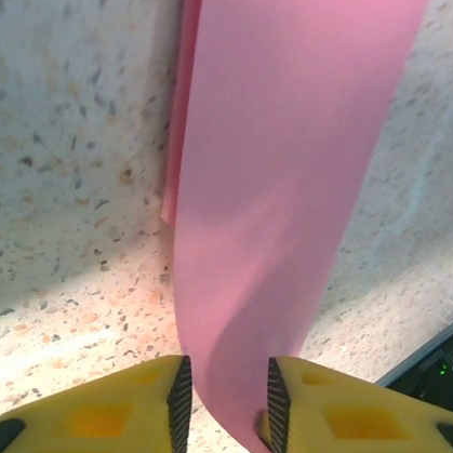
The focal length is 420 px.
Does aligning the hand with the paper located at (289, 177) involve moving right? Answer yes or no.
Yes.

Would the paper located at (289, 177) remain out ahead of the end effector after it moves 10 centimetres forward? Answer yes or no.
No.

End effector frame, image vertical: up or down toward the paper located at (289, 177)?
Up.

